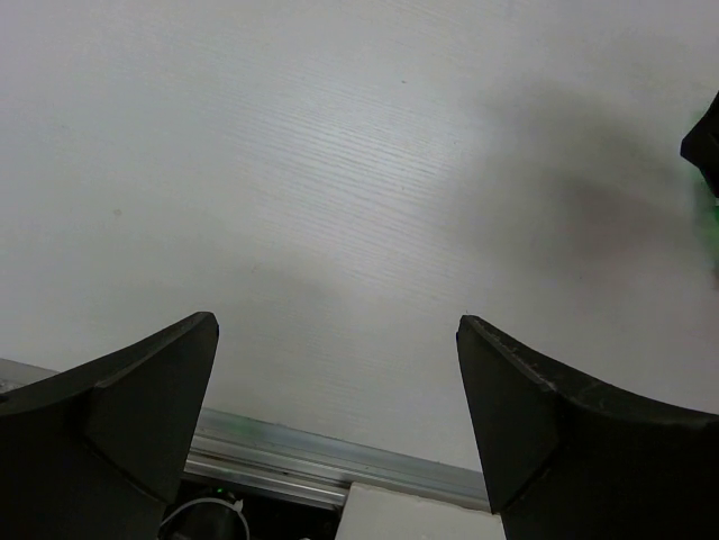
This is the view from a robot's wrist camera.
depth from camera for the aluminium rail located at 293,451
[A] 8.1 in
[B] 23.9 in
[C] 14.0 in
[D] 41.1 in
C
Quick check: how far is pixel 638,194 from the aluminium rail located at 293,451?
[A] 37.9 in
[B] 14.4 in
[C] 8.8 in
[D] 23.3 in
B
Say how far pixel 345,119 is from pixel 485,438.
[A] 11.1 in
[B] 24.0 in
A
Pixel 485,438 vs pixel 345,119: is the first one nearer the camera?
[A] No
[B] Yes
B
